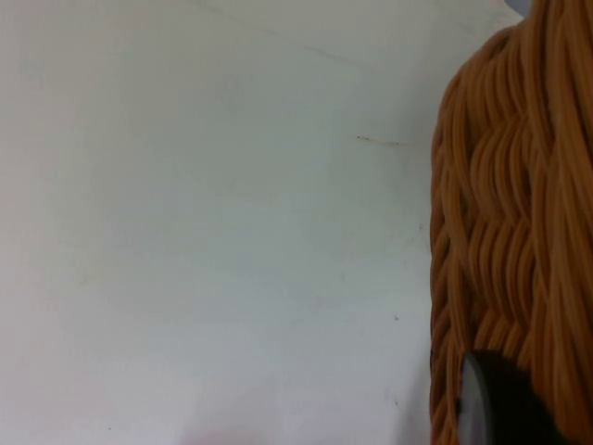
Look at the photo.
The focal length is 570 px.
the spot at pixel (240,239) distance from viewpoint:
36.7 centimeters.
the spot at pixel (245,168) distance from viewpoint:
37.2 centimeters.
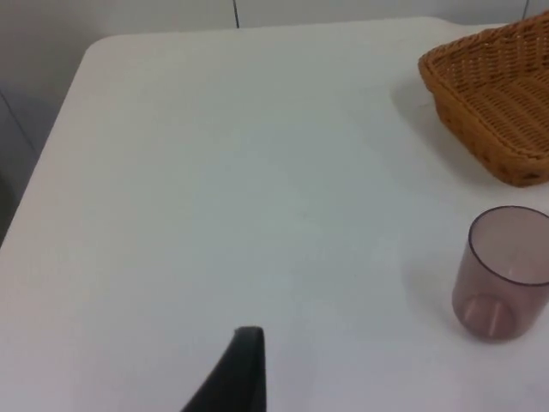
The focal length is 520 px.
the spot at pixel (135,360) distance from viewpoint:
42.5 centimeters.
the spot at pixel (312,360) distance from viewpoint:
41.6 centimeters.
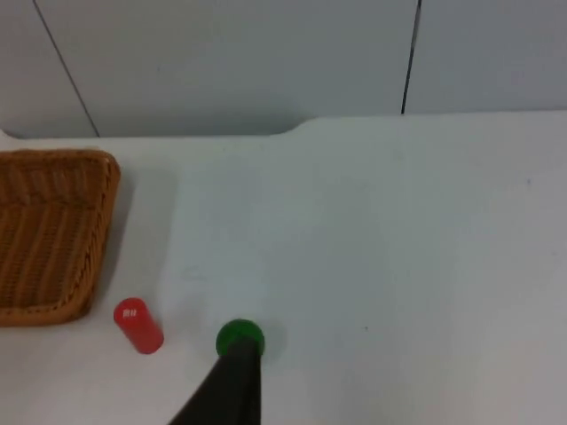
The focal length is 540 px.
the spot at pixel (392,91) distance from viewpoint:
66.4 centimeters.
the spot at pixel (247,306) distance from viewpoint:
54.3 centimeters.
